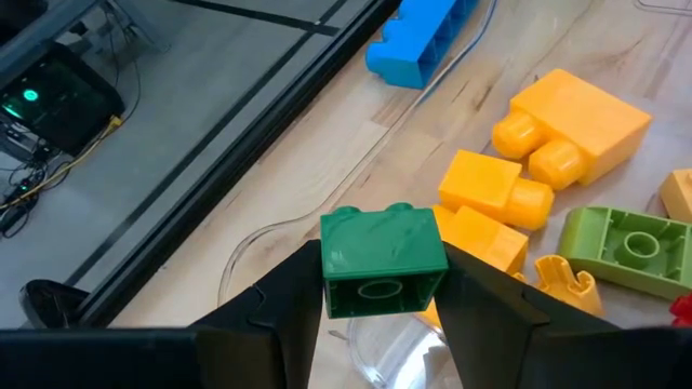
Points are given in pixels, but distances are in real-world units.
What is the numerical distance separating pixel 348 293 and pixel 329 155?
0.208 meters

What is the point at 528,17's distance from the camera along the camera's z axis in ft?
1.003

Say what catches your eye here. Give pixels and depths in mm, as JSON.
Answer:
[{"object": "small green plastic brick", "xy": [381, 257], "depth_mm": 88}, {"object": "lime-green brick", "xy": [624, 247], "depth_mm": 164}]

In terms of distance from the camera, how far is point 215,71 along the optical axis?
2.243 meters

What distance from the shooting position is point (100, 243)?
5.734 ft

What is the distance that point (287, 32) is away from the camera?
2.192 m

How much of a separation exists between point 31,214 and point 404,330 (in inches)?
107.03

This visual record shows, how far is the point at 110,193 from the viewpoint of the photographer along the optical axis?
1941 millimetres

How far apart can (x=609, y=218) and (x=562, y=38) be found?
0.594ft

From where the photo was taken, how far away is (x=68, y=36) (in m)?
2.683

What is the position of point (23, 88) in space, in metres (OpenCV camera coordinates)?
(-1.877, -0.634, 2.003)

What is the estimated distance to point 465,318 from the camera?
8.0cm

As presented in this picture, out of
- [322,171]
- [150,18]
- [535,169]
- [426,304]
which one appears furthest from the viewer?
[150,18]

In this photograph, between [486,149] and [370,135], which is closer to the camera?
[486,149]

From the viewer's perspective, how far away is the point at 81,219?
75.09 inches

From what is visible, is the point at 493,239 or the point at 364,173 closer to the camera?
the point at 493,239

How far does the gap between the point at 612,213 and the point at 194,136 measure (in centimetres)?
205.9

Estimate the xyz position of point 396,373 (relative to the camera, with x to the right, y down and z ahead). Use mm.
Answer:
(27, 98, 195)
